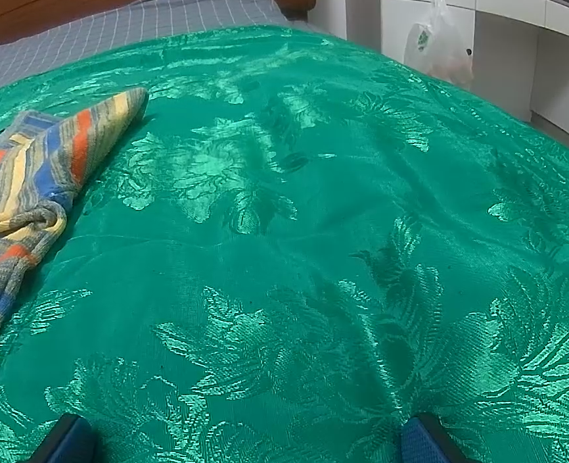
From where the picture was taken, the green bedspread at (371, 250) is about 14 cm away.
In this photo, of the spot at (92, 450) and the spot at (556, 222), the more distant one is the spot at (556, 222).
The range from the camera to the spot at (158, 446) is 9 cm.
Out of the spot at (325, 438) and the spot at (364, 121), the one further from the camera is the spot at (364, 121).
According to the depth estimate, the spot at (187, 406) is 10 cm from the camera.
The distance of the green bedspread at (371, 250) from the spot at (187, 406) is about 8 cm.
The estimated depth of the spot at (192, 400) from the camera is 10 cm.
